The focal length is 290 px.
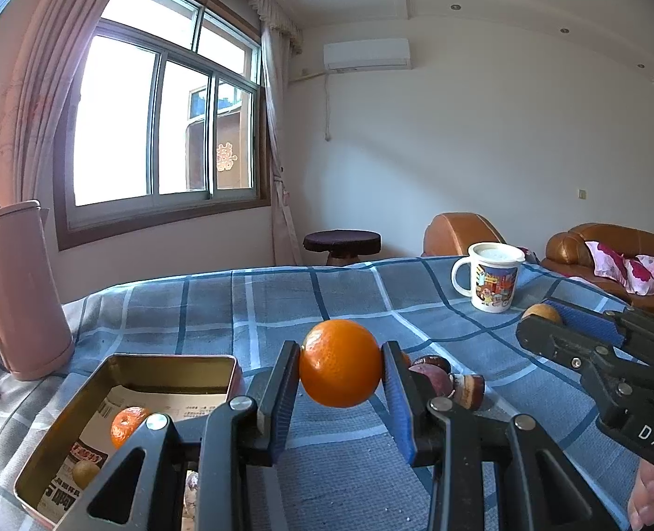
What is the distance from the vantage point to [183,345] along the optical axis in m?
0.334

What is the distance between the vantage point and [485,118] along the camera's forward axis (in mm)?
2041

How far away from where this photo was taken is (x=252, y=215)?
223.1 cm

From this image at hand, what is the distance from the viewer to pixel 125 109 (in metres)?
1.023

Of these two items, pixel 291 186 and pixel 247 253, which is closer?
pixel 247 253

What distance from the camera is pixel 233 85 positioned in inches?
72.28

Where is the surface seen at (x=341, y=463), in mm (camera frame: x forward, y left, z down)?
(172, -9, 143)

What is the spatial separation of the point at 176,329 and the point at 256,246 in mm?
1997

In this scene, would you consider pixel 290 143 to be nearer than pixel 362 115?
No

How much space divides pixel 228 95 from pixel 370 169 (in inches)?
55.14

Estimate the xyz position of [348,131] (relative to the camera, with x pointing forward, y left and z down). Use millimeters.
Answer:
(2440, -191, -1241)

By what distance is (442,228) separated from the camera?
1.540 metres

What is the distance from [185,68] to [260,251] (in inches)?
62.14

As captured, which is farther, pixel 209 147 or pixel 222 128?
pixel 222 128

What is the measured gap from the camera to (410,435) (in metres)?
0.067

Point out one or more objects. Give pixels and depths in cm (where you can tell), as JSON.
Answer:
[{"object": "pink kettle", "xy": [11, 289]}, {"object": "open metal tin", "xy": [172, 364], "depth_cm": 23.5}, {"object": "stool", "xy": [342, 240], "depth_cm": 215.6}, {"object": "printed white mug", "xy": [494, 276], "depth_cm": 38.9}, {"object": "small brown fruit", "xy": [86, 472]}, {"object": "small tangerine", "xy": [128, 425]}]

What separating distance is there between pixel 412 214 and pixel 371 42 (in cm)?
168.6

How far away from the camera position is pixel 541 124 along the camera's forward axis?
1867mm
